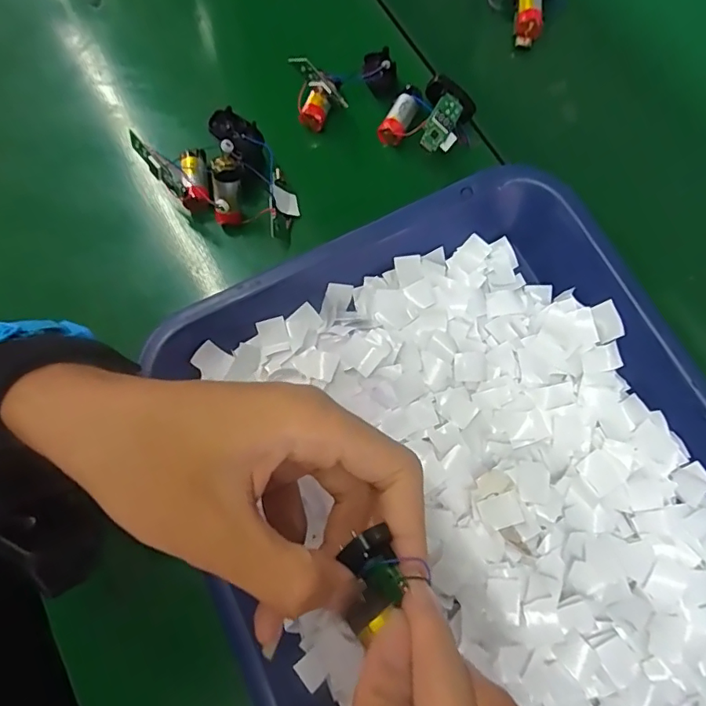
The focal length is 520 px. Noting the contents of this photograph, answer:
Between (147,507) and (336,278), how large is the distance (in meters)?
0.155

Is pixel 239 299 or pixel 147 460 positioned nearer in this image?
pixel 147 460

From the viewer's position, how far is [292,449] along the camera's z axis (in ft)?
0.556

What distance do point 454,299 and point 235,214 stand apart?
13.8 cm

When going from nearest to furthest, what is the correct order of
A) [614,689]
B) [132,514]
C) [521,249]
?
[132,514], [614,689], [521,249]

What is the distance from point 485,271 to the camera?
0.291m

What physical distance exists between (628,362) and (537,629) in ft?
0.449

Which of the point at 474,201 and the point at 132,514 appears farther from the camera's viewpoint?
the point at 474,201

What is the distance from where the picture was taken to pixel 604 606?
0.779ft

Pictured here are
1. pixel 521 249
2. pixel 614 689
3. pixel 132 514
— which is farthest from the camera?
pixel 521 249

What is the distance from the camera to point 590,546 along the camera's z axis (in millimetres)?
246

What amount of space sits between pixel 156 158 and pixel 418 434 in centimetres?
20.4

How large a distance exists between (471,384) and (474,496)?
2.21 inches

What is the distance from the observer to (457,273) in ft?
0.961

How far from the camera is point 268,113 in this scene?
51.4cm

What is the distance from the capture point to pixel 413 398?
10.50 inches

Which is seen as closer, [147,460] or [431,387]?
[147,460]

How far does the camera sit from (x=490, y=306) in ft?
0.927

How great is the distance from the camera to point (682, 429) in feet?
0.817

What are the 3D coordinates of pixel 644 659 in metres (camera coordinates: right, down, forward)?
(0.133, 0.140, 0.232)

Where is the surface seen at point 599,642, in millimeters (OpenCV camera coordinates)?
(114, 133, 234)

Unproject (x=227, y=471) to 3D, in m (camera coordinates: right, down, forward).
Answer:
(-0.039, 0.037, 0.164)

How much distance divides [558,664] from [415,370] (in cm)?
15.1
